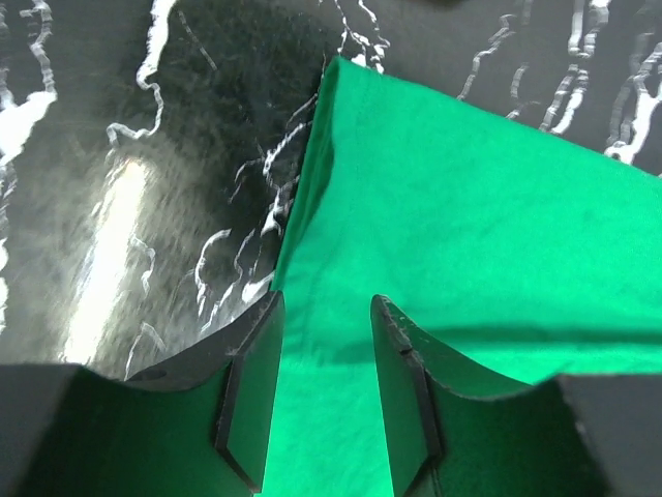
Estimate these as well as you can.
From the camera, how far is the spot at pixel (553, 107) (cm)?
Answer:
21.3 cm
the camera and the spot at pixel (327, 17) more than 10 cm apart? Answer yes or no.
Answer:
Yes
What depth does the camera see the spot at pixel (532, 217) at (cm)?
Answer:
22.0 cm
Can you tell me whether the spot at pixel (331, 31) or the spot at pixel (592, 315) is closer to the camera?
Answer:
The spot at pixel (331, 31)
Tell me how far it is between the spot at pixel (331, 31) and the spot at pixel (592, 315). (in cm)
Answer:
22.4 cm
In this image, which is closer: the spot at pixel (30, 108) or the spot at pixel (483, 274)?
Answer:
The spot at pixel (30, 108)
